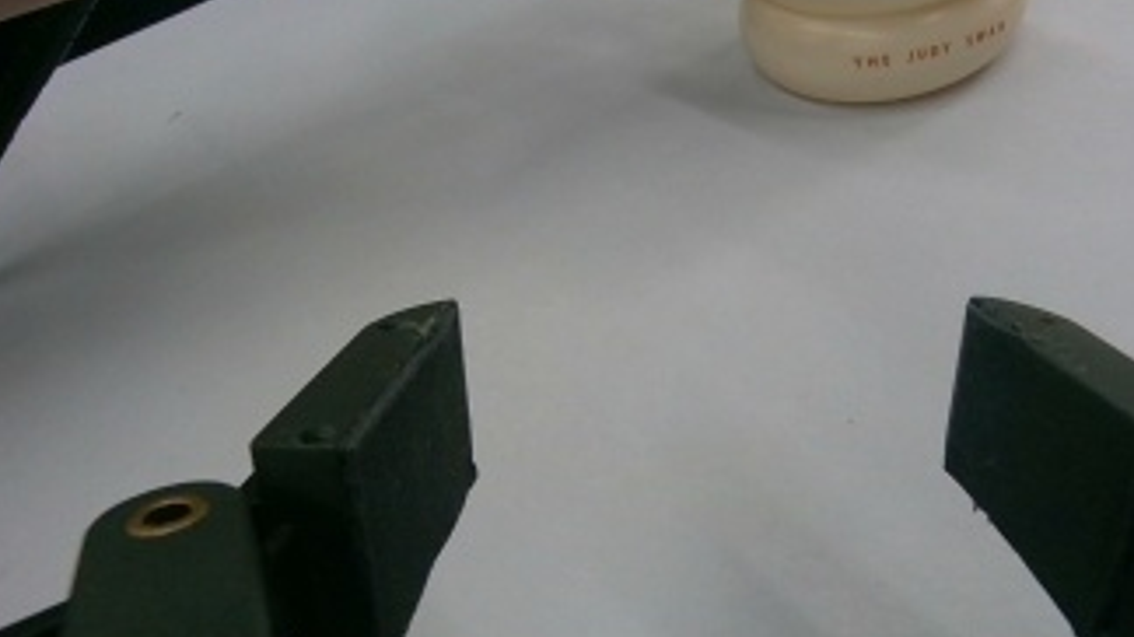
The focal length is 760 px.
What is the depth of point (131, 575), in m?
0.061
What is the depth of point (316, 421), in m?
0.075
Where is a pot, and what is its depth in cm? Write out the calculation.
Location: (883, 19)
Edges: (743, 26), (1016, 26)
Apparent size = 1016 - 743 = 273 px
Real size ≈ 9.3 cm
Depth = focal length × real size / apparent size = 760 × 9.3 / 273 = 25.9 cm
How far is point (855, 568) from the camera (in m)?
0.160
